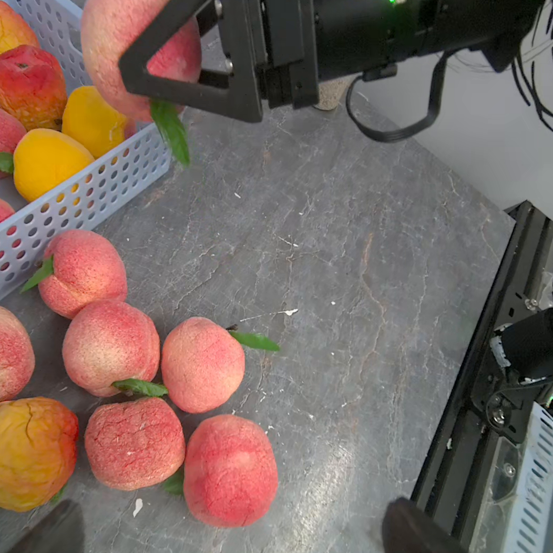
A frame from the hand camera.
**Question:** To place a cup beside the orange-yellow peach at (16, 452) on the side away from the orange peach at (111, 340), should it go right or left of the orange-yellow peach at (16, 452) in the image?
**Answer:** left

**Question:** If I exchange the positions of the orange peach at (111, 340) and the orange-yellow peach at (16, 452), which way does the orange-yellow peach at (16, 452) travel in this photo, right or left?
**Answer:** right

